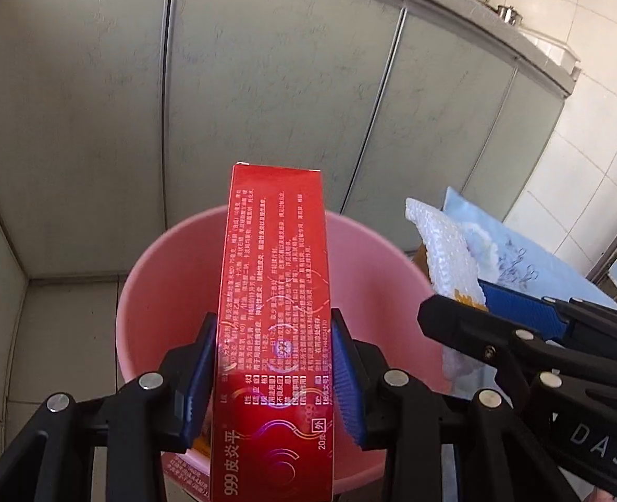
- depth to the point at (167, 341): 8.3 inches
- the point at (229, 459) / the point at (459, 121) distance: 31.3 inches
- distance from the point at (335, 168) to the point at (79, 350): 26.6 inches
- the point at (229, 459) observed depth: 3.3 inches
